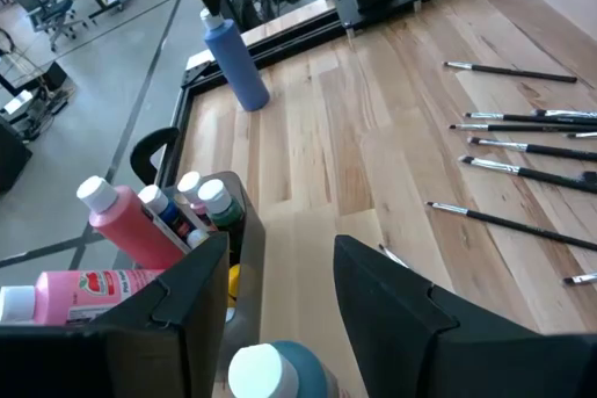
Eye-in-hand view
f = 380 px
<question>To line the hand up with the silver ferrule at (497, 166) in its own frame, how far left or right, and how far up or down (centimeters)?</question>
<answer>right: 22.7 centimeters, down: 4.3 centimeters</answer>
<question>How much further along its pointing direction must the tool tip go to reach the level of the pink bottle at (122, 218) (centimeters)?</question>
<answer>21.5 centimeters</answer>
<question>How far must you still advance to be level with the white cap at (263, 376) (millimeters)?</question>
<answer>31 millimeters</answer>
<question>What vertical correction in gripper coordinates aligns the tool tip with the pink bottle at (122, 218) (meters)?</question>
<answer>down: 0.083 meters</answer>
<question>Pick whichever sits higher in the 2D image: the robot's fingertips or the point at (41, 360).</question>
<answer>the robot's fingertips</answer>
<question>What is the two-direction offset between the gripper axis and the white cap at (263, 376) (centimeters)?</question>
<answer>left: 0.4 centimeters, down: 7.7 centimeters</answer>
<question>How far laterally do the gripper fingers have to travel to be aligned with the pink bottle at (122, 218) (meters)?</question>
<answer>left: 0.126 meters</answer>
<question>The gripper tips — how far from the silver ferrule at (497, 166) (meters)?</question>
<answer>0.338 meters</answer>
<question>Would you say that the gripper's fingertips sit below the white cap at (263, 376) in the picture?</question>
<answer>no</answer>
